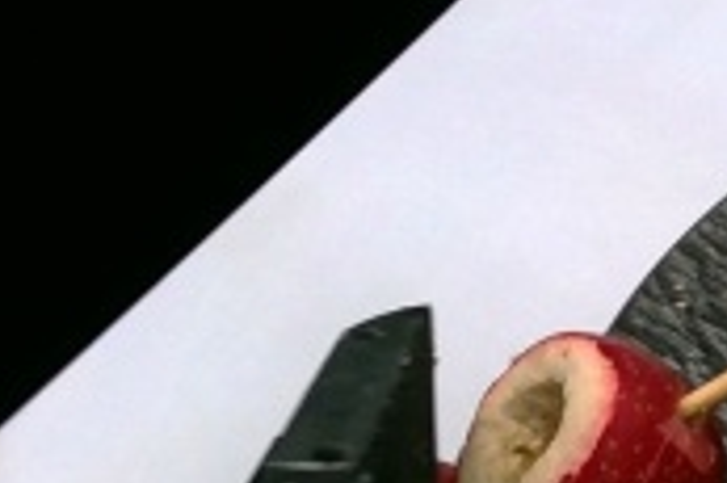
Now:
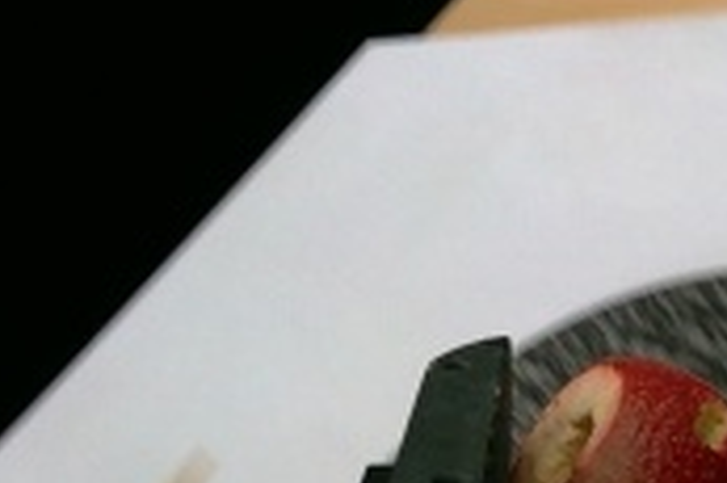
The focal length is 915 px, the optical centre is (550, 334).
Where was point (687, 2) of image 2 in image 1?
out of view
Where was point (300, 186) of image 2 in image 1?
[520, 7]
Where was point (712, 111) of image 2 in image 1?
out of view
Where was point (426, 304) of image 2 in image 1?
[689, 103]
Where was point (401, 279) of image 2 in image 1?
[653, 82]
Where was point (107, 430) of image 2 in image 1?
[310, 238]
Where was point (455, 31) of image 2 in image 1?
out of view
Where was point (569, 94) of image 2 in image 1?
out of view
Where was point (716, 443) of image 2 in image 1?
on the gripper
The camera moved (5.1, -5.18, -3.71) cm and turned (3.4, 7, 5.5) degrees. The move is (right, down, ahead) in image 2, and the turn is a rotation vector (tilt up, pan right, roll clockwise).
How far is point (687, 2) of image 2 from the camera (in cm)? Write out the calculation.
Same point in image 1: out of view, so can't triangulate
Depth ≈ 41.9 cm
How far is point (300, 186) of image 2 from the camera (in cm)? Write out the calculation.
Same point in image 1: (520, 7)
Lens distortion: small
Corrected for the turn = (520, 7) rotated by (-3.4, -7, -5.5) degrees = (380, 73)
Shift in y = 73 − 186 = -113 px
Pixels from centre = 73 − 334 = -261 px
Depth = (focal length × move down − pixels from centre × move ahead) ÷ shift = (915 × (-5.18) − (-261) × (-3.71)) ÷ (-113) = (-4739.7 − 968.31) ÷ (-113) = -5708.01 ÷ (-113) = 50.5 cm
